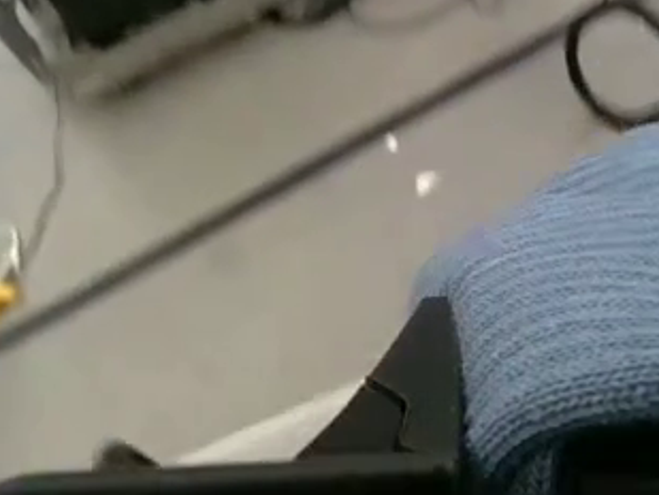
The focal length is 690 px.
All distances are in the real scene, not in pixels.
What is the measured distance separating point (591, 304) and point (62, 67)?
2.30 meters

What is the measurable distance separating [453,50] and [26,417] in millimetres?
1338

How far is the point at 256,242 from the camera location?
1.64 metres

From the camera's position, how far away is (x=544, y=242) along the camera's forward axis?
0.301 ft

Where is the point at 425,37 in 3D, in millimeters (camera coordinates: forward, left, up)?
(1884, -271, 587)

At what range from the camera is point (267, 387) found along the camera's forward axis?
4.581 feet

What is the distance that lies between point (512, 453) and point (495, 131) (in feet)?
5.22

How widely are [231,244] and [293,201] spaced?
0.18 meters

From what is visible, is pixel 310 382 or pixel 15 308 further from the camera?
pixel 15 308

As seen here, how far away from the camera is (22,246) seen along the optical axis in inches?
75.62

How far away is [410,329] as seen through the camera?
93 mm

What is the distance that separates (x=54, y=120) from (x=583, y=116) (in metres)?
1.61

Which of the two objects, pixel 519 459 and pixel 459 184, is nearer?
pixel 519 459

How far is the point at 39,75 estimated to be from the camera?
2.44 m

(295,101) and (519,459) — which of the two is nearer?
(519,459)

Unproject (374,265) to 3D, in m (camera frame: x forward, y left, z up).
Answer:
(1.482, -0.100, -0.037)

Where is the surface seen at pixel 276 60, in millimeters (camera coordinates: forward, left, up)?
(2043, 152, 553)

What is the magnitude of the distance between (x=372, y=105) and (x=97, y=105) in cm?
93.6

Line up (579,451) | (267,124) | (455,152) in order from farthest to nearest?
(267,124) > (455,152) > (579,451)

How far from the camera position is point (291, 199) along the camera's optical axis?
168.3 cm

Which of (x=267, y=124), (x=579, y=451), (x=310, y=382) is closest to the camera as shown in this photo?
(x=579, y=451)

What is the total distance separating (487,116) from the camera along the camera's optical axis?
5.332ft

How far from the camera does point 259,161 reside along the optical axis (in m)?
1.81
